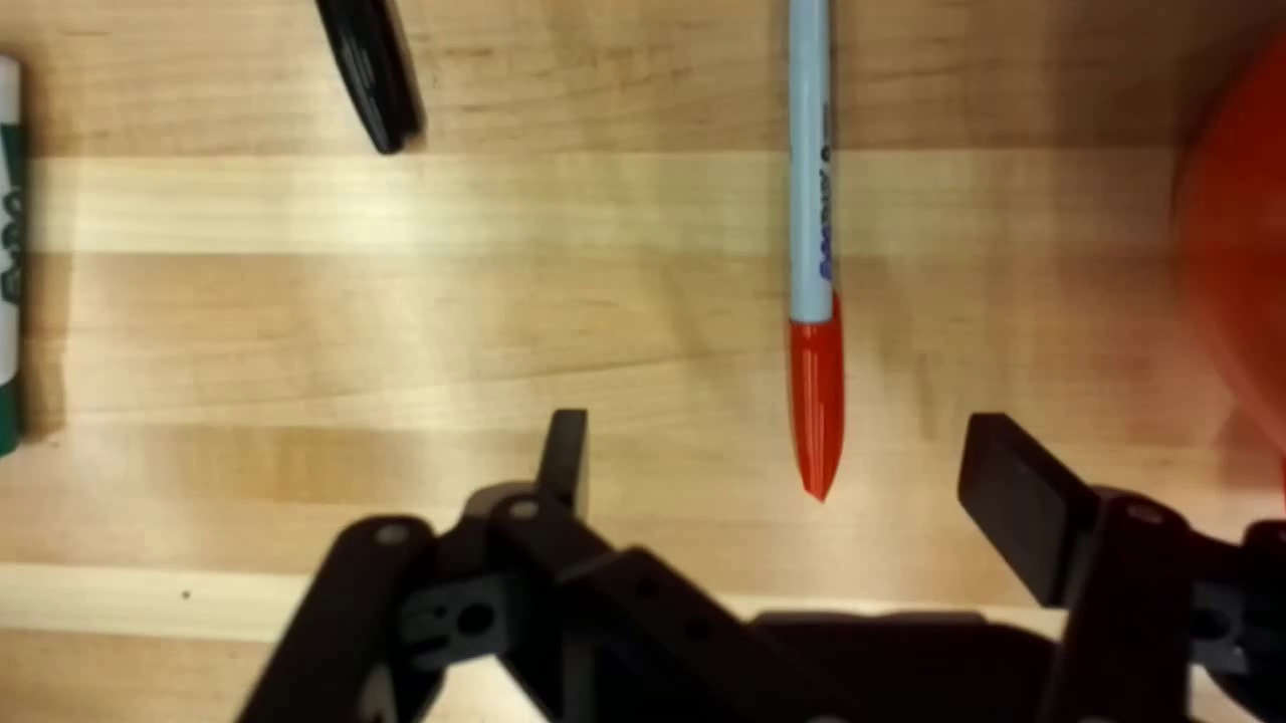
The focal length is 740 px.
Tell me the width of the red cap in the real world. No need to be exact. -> Probably around 13 millimeters.
